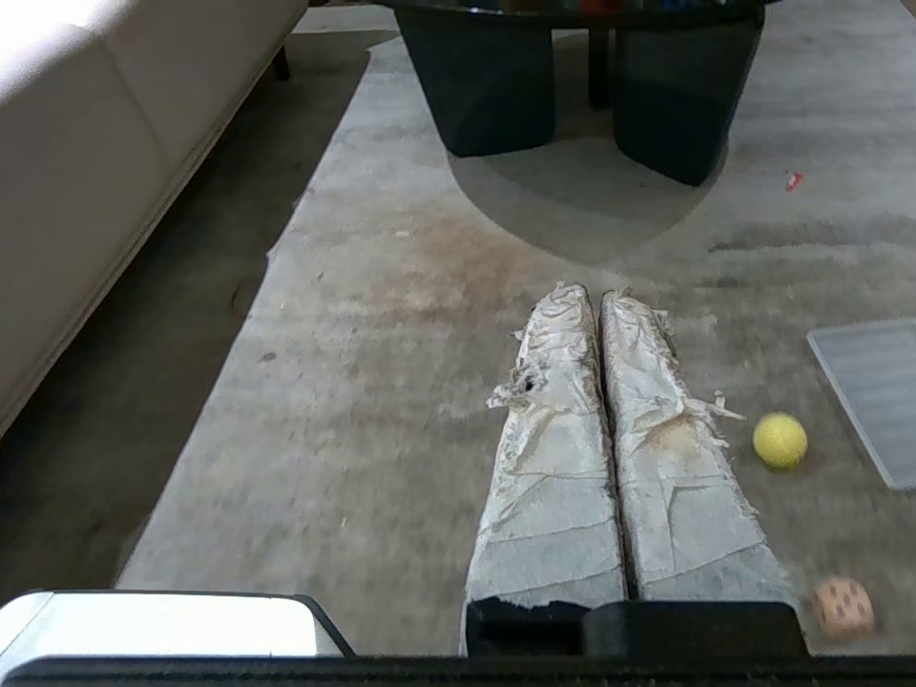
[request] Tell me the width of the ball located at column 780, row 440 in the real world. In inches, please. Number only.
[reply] 2.6
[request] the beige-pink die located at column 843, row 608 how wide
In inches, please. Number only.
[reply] 2.3
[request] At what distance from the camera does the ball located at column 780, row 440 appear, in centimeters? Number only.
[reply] 77.7
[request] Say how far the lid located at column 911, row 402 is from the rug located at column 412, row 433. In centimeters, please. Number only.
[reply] 70.7
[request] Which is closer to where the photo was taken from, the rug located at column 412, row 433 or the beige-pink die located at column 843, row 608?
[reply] beige-pink die
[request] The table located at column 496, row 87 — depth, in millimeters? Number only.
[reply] 1211
